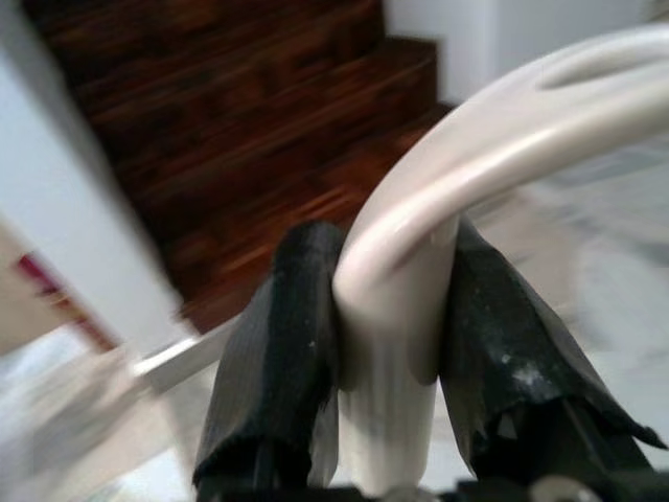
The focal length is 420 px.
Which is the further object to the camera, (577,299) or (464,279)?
(577,299)

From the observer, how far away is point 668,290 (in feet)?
2.690

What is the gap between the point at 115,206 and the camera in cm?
77.1

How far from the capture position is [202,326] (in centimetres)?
87.5

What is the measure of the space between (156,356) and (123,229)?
27.5 cm

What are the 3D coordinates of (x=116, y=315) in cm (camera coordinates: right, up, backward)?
(-41.3, -13.2, -80.0)

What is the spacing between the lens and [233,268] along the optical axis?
0.893 m

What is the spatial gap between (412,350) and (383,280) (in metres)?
0.017

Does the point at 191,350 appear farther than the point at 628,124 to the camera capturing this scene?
Yes

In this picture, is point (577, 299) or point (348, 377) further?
point (577, 299)

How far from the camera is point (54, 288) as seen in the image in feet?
2.977

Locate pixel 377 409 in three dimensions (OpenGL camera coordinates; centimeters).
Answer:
(0.8, -3.1, -8.1)

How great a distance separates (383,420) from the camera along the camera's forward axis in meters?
0.083

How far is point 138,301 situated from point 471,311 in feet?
2.777

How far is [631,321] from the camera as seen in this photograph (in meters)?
0.799

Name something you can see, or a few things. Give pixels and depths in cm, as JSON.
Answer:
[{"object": "cream dustpan handle", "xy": [397, 304], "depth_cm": 6.4}]

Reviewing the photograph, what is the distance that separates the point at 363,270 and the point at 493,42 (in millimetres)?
980

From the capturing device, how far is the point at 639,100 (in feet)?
0.210
